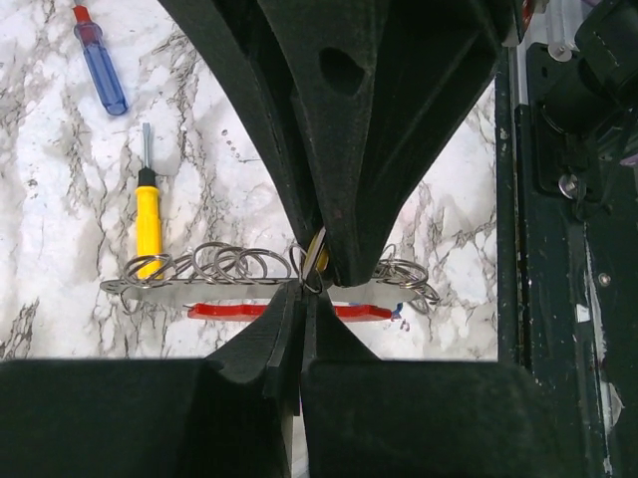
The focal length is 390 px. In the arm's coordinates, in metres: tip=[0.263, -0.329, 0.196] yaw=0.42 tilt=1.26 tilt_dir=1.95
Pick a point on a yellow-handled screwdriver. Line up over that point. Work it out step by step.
Yellow-handled screwdriver: pixel (148, 218)
Where the gripper would land: (304, 293)
Error right in the picture: about -0.118 m
Error up in the picture: about 0.100 m
Picture right, in the arm's axes = (cos(yaw), sin(yaw)) = (cos(0.42), sin(0.42)) = (0.913, 0.408)
Picture up, in the arm's axes = (-sin(yaw), cos(yaw)) = (-0.408, 0.913)
Move = error right * picture right + error up * picture up = -0.118 * (0.913, 0.408) + 0.100 * (-0.408, 0.913) = (-0.149, 0.043) m
New position = tip + move = (0.263, -0.329) + (-0.149, 0.043) = (0.114, -0.286) m
Length of the move = sqrt((-0.149)^2 + 0.043^2) = 0.155 m
Lined up before the move (within 0.02 m)? 0.155 >= 0.02, so no
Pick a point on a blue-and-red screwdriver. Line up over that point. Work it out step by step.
Blue-and-red screwdriver: pixel (101, 62)
Where the gripper would land: (304, 293)
Error right in the picture: about -0.180 m
Error up in the picture: about 0.250 m
Picture right, in the arm's axes = (cos(yaw), sin(yaw)) = (cos(0.42), sin(0.42)) = (0.913, 0.408)
Picture up, in the arm's axes = (-sin(yaw), cos(yaw)) = (-0.408, 0.913)
Move = error right * picture right + error up * picture up = -0.180 * (0.913, 0.408) + 0.250 * (-0.408, 0.913) = (-0.266, 0.155) m
New position = tip + move = (0.263, -0.329) + (-0.266, 0.155) = (-0.003, -0.174) m
Length of the move = sqrt((-0.266)^2 + 0.155^2) = 0.308 m
Lined up before the move (within 0.02 m)? 0.308 >= 0.02, so no
